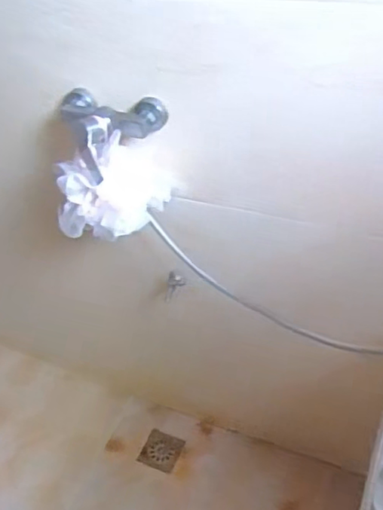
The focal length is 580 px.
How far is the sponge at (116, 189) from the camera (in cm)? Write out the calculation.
Endpoints: (56, 183), (175, 183)
Actual size ≈ 21.9 cm
Size in the image = 175 - 56 = 119 px
Distance = focal length × actual size / size in the image = 580 × 21.9 / 119 = 106.7 cm
